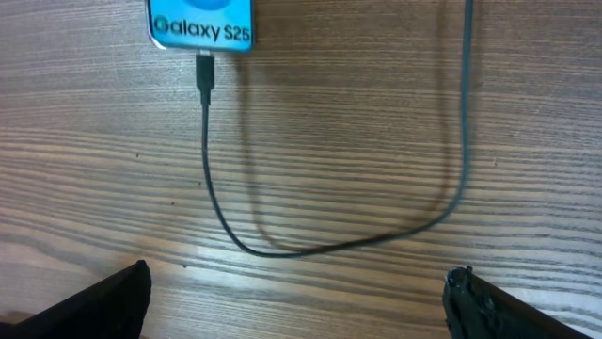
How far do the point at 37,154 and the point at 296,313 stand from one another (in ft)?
0.955

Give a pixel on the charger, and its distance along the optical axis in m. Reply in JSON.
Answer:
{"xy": [216, 203], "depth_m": 0.262}

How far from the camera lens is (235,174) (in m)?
0.252

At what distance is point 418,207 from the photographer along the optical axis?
0.741ft

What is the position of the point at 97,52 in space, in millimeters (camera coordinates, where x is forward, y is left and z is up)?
(258, 171, 99)

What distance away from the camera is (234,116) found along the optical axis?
0.242 m

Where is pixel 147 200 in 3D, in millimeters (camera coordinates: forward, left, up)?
(277, 138, -29)

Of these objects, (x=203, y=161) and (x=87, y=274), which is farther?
(x=87, y=274)

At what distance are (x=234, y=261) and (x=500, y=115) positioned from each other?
235mm

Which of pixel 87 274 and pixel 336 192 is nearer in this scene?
pixel 336 192

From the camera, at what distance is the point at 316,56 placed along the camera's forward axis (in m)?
0.219

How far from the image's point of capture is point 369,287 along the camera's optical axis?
0.248m

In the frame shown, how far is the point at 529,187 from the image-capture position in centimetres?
20.7

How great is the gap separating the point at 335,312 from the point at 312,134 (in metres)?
0.152

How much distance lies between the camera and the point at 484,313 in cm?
7.5

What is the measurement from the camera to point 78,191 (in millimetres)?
293

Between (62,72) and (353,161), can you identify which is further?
(62,72)

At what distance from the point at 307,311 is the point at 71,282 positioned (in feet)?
0.836
